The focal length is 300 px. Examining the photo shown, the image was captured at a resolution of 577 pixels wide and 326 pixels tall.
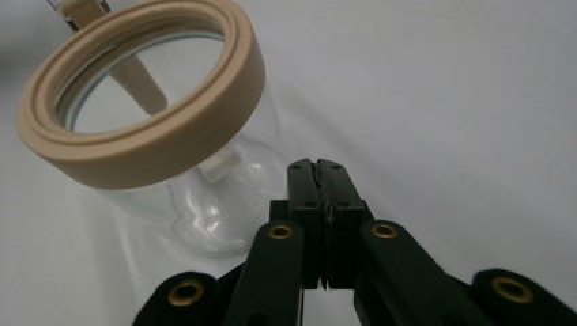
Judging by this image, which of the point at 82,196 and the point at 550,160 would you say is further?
the point at 82,196

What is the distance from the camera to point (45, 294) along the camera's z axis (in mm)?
155

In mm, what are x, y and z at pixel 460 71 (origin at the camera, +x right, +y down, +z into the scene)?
(112, -59, 190)

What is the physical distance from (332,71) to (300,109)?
0.133 feet

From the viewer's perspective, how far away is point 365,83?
7.77 inches

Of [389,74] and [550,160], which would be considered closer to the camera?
[550,160]

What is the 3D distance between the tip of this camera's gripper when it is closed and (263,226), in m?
0.043

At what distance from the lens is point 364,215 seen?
0.251 ft

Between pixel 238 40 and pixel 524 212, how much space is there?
0.485ft

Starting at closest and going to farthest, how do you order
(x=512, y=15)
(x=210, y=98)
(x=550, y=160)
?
(x=210, y=98) → (x=550, y=160) → (x=512, y=15)

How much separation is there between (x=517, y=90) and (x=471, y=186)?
7.6 centimetres

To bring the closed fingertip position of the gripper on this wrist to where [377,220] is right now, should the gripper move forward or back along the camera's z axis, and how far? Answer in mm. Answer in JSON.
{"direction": "back", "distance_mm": 38}

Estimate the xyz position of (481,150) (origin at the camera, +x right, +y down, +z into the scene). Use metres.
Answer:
(0.104, -0.007, 0.158)

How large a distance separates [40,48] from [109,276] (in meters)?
0.275

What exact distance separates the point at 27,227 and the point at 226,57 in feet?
0.615

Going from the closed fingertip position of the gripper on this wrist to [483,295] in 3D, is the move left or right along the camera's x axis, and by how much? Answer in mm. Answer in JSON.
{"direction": "right", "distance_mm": 27}

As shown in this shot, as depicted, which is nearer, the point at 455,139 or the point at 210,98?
the point at 210,98

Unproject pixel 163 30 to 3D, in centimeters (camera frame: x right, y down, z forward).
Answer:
(-5.2, -5.6, 12.3)

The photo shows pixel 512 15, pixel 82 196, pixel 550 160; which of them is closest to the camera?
pixel 550 160

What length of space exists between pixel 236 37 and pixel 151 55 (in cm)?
20.9

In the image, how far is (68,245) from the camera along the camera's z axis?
0.554 feet

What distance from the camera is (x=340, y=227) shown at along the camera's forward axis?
75 mm

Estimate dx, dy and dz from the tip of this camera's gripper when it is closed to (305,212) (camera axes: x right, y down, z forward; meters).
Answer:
(-0.004, 0.007, -0.035)

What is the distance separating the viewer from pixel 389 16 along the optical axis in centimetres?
23.2

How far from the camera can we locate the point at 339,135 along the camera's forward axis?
0.178 meters

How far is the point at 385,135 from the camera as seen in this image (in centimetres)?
17.3

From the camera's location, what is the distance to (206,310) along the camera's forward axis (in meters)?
0.051
